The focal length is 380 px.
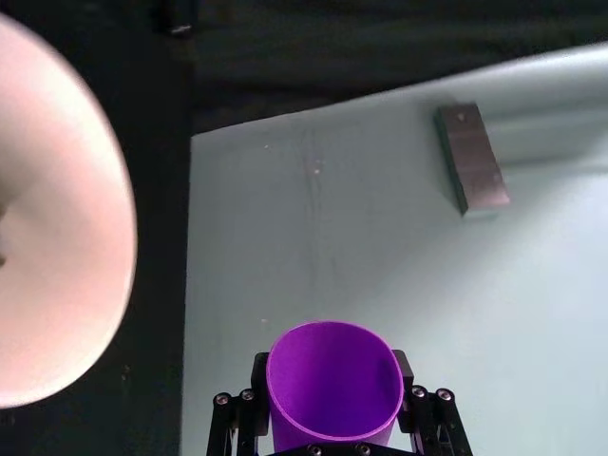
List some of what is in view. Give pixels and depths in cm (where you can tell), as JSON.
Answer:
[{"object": "cup", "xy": [332, 386]}, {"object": "pinkish-white bowl", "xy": [66, 237], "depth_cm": 19.3}]

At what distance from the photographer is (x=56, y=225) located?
0.192m

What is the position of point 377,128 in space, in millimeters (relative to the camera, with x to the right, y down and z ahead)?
(174, -234, 875)

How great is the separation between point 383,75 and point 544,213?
448 millimetres

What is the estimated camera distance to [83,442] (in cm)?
25.9

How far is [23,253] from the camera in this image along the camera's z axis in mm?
187

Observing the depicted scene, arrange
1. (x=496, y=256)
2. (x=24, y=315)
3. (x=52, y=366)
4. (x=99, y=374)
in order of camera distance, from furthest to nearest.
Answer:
(x=496, y=256) → (x=99, y=374) → (x=24, y=315) → (x=52, y=366)

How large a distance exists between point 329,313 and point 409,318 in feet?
0.504

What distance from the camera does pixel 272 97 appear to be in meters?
0.807

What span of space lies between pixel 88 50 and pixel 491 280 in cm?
73.2

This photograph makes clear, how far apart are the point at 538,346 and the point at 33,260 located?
771mm

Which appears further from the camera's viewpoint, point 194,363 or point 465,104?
point 465,104

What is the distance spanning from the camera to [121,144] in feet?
1.153

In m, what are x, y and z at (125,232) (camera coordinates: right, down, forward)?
(-0.096, 0.002, 0.202)

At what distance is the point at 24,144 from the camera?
17.7 cm

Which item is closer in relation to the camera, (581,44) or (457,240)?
(457,240)

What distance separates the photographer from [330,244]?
77.9cm

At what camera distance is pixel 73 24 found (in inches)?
11.91
